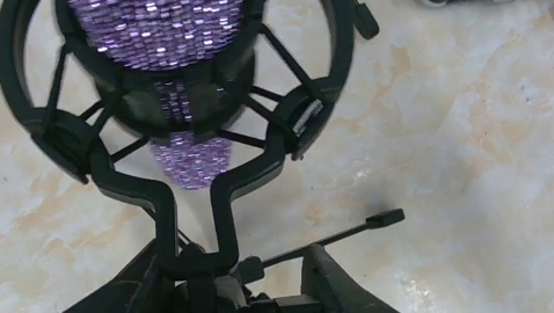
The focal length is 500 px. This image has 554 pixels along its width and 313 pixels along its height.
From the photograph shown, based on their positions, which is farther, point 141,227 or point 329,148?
point 329,148

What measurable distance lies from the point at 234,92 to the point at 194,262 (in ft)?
0.150

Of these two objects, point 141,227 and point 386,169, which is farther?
point 386,169

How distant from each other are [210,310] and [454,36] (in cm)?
28.7

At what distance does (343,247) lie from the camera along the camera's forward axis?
30.9 centimetres

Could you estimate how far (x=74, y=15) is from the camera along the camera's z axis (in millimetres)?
108

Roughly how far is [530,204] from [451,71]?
98 mm

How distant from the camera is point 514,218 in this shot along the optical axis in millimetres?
324

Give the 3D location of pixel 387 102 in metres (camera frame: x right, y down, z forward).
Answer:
(0.069, -0.033, 0.327)

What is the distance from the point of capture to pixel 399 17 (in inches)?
13.24

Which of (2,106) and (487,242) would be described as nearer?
(2,106)

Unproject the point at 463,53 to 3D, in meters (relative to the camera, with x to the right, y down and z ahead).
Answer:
(0.119, -0.065, 0.337)

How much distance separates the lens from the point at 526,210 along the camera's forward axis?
326 millimetres

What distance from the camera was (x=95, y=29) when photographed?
10.3cm

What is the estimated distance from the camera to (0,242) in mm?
285

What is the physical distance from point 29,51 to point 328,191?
20.6 centimetres

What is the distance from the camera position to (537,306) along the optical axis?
0.317 metres

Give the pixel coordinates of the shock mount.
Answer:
[28, 110]
